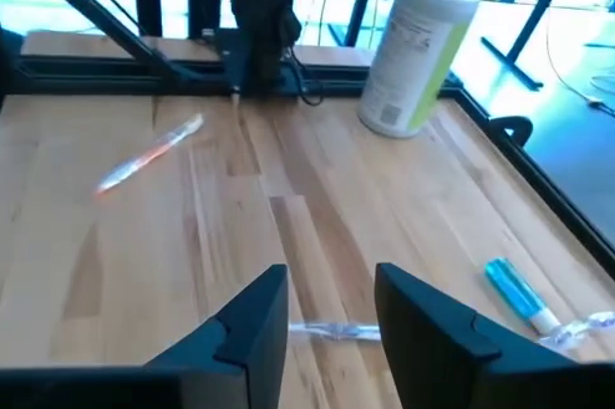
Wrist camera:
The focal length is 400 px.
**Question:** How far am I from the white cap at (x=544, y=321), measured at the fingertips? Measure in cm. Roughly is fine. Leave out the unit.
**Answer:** 41

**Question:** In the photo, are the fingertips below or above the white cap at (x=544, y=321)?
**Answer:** above

